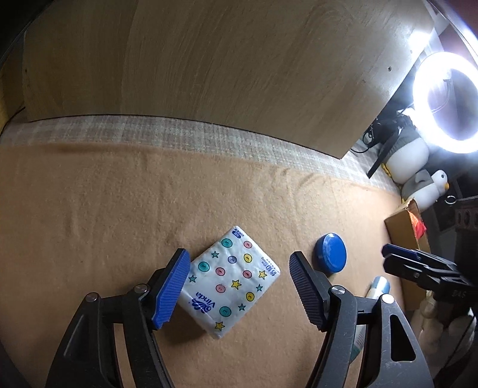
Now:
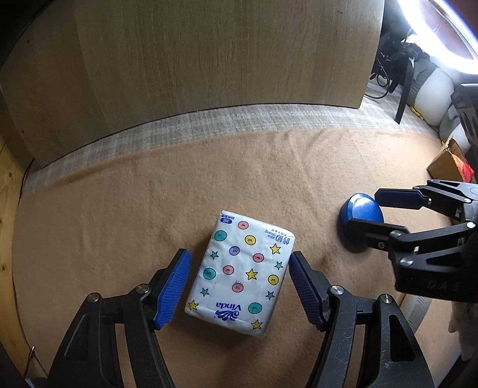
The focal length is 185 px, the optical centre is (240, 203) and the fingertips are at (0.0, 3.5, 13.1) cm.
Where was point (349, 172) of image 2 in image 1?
[325, 214]
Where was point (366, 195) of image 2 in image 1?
[337, 235]
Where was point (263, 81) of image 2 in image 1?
[277, 117]
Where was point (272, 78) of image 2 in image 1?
[287, 117]
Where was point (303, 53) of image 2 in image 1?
[320, 105]
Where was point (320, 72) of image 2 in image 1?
[324, 124]
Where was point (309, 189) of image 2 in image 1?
[296, 222]
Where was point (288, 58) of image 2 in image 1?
[307, 105]
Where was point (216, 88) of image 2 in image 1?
[238, 109]
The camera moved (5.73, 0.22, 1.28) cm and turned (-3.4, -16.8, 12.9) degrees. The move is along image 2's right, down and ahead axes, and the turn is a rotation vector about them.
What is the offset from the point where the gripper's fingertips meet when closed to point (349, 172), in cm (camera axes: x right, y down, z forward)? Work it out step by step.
In image 1: (325, 214)
Lens distortion: too large to triangulate
Estimated depth ≈ 17.5 cm
Right of the camera ≈ 12.0 cm
Down from the camera ≈ -3.4 cm
From the fingertips = (right, down, depth) - fingertips = (12.0, -3.4, 17.5) - (0.0, 3.5, 13.1) = (12.0, -6.9, 4.4) cm
Would closing now pinch that exact spot? no
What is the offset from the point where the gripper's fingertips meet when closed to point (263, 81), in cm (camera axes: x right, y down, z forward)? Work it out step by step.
In image 1: (277, 117)
Lens distortion: noticeable, but triangulation still works here
With the camera's turn undone = (277, 117) rotated by (3.4, 16.8, -12.9) degrees = (315, 81)
Disparity in x = 315 - 263 = 52 px
Pixels from centre = 315 - 240 = 75 px
Depth = (focal length * move right - pixels from centre * move ahead) / disparity = (185 * 5.73 - 75 * 1.28) / 52 = (1060.05 - 96) / 52 = 964.05 / 52 = 18.5 cm
Right of the camera ≈ 2.8 cm
Down from the camera ≈ -14.7 cm
From the fingertips = (right, down, depth) - fingertips = (2.8, -14.7, 18.5) - (0.0, 3.5, 13.1) = (2.8, -18.2, 5.4) cm
Would closing now pinch that exact spot? no
